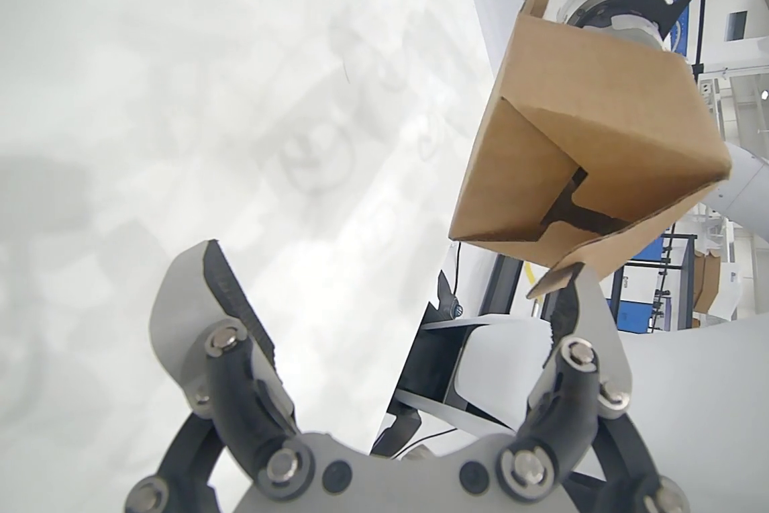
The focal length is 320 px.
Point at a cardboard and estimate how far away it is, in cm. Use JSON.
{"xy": [598, 142], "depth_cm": 10.5}
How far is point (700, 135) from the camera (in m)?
0.103
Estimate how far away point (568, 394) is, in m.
0.074
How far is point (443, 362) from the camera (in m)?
0.809
